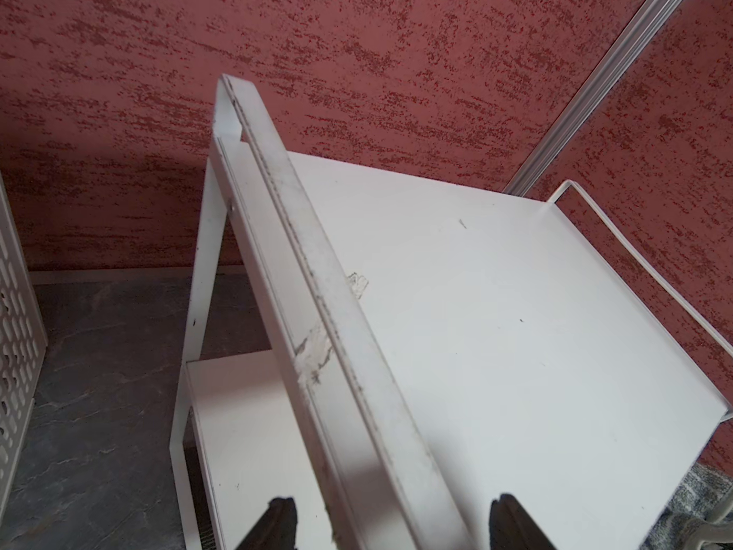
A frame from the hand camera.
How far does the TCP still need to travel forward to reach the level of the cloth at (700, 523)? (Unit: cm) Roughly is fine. Approx. 13 cm
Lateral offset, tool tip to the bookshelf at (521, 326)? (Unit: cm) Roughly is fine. Right by 6 cm
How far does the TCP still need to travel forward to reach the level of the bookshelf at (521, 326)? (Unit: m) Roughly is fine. Approx. 0.09 m
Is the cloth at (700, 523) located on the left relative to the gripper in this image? Nope
